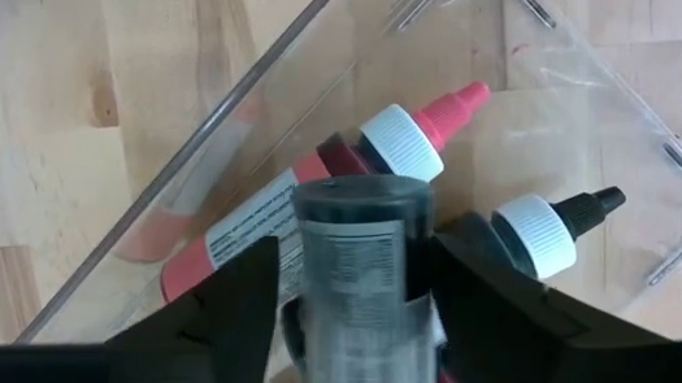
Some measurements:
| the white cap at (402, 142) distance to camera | 5.1 in |
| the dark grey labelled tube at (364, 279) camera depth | 3.5 in |
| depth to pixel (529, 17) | 6.1 in |
